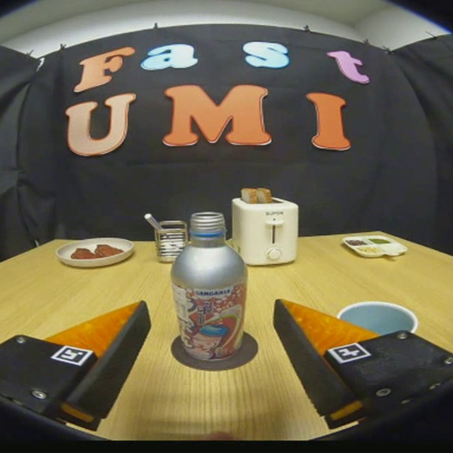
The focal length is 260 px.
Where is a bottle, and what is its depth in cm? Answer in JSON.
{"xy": [209, 271], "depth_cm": 16.7}
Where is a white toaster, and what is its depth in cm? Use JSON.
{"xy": [263, 222], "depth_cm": 43.7}
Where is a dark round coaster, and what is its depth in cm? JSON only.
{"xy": [246, 352], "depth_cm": 20.1}
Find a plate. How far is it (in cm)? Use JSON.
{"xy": [370, 244], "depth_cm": 49.9}
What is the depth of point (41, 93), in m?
0.746
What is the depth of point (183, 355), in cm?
20.0
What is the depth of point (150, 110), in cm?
71.6
